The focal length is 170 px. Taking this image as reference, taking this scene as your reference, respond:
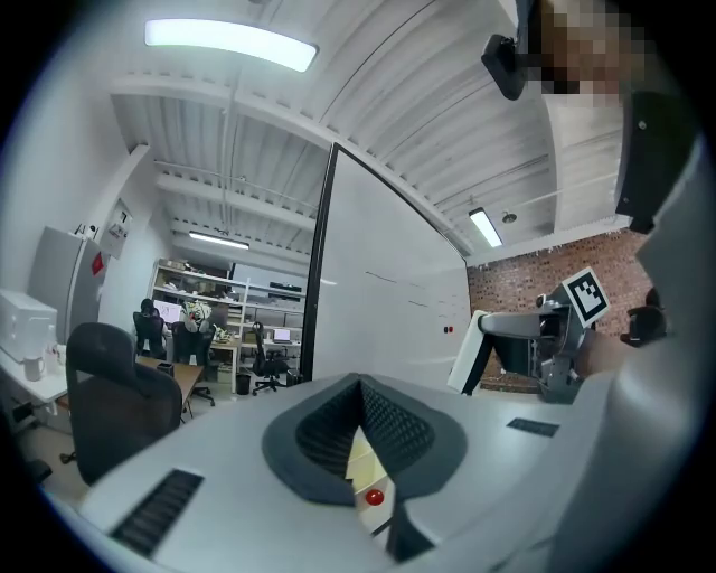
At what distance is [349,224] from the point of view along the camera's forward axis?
0.418m

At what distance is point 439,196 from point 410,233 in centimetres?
225.3

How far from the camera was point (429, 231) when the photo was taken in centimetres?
78.4

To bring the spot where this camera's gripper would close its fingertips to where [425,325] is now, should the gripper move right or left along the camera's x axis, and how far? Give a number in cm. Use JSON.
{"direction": "right", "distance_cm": 24.5}

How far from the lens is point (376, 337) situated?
0.418 metres

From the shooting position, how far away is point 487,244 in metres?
3.318

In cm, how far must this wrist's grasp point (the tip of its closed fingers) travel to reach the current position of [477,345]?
16.4

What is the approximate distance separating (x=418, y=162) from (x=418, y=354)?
217.2cm

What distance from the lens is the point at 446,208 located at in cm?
251.0

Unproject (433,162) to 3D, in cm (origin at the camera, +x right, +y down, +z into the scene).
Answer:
(90.8, -150.3, 169.6)

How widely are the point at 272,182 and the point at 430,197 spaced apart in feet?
7.795

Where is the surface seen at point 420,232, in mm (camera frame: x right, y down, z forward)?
(271, -238, 706)

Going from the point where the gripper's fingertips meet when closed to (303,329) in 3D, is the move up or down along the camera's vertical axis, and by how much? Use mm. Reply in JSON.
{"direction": "down", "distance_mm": 29}

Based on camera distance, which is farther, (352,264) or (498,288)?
(498,288)

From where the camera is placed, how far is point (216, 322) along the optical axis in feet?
9.006

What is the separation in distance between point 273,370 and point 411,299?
2838mm

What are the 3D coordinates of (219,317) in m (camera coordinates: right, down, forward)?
(-2.817, 0.642, 2.822)

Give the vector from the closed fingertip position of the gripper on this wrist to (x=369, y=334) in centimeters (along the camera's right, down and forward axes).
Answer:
(1.8, 6.6, 29.5)

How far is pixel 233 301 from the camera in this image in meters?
3.204

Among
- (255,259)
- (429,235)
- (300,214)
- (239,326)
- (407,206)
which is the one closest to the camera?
(407,206)

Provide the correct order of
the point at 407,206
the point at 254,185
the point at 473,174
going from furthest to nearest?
the point at 254,185
the point at 473,174
the point at 407,206

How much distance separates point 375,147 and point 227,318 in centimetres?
396.1

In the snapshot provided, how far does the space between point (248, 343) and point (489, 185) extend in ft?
17.949

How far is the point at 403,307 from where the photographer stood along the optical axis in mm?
521

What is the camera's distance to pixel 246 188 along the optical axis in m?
2.128

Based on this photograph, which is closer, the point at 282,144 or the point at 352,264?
the point at 352,264

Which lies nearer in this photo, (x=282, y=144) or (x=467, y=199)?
(x=282, y=144)
